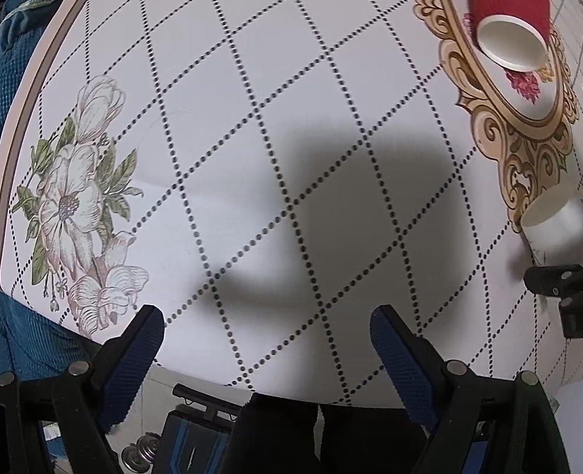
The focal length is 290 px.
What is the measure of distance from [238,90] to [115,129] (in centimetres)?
9.3

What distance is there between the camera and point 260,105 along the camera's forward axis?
6.61 inches

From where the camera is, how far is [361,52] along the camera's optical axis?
168 millimetres

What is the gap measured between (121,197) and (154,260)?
1.93 inches

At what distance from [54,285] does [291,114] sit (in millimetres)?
218

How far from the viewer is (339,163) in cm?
17.0

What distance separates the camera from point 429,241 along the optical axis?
17.3 cm

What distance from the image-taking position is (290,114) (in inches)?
6.64

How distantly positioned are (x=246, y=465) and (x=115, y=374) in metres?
0.365

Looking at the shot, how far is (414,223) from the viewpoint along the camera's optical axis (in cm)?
17.2

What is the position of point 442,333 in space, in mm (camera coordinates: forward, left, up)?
(175, -107, -67)

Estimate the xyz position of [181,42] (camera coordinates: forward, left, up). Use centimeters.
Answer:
(16.5, 7.7, 14.2)

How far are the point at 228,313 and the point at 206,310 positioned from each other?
0.014m

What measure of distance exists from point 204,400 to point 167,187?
1019 millimetres

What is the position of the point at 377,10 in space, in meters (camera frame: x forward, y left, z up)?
(0.166, -0.072, 0.174)

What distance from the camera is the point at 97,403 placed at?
57 millimetres

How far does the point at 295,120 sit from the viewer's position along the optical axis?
16.9cm

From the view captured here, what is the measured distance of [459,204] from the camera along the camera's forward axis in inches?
6.79
